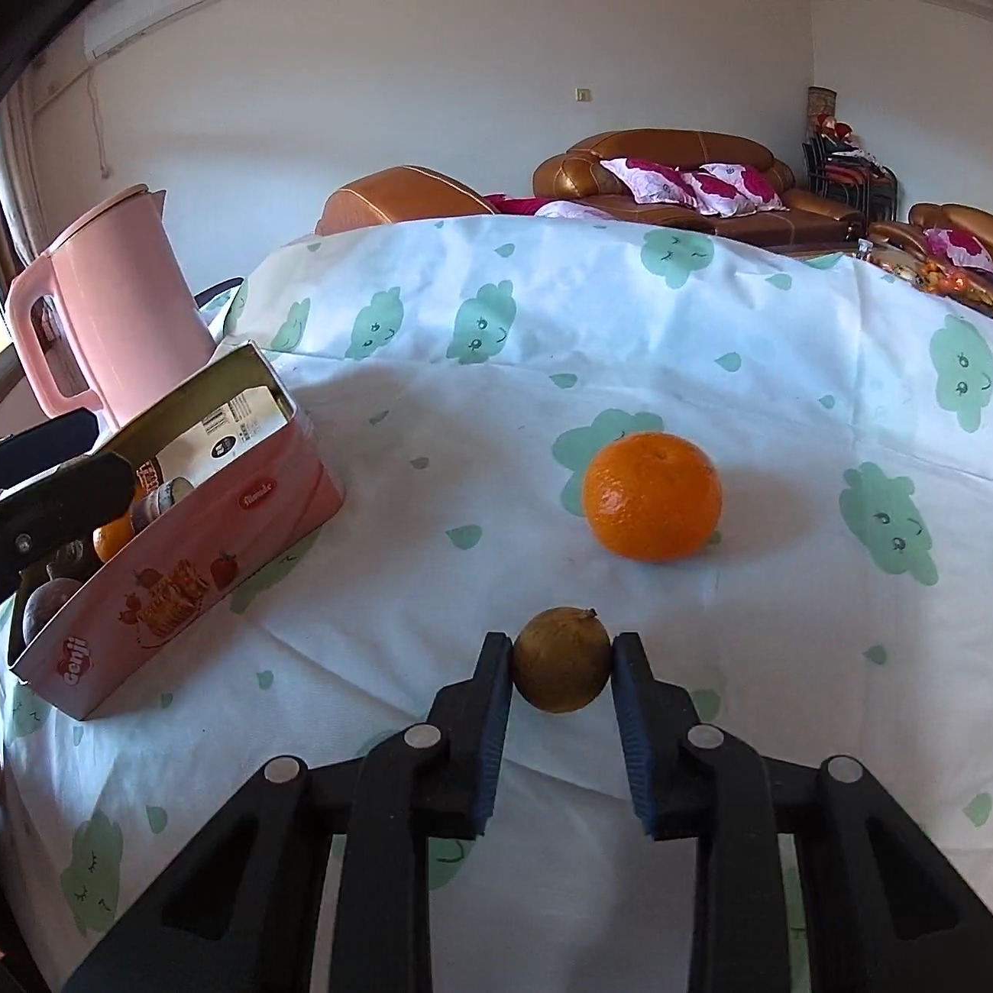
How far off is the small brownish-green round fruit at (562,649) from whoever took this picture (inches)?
Approx. 4.2 inches.

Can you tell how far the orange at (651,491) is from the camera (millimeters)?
Approx. 140 millimeters.

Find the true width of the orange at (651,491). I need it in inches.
Approx. 1.8 inches.

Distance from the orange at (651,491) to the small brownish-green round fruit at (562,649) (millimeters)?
Approx. 58 millimeters.

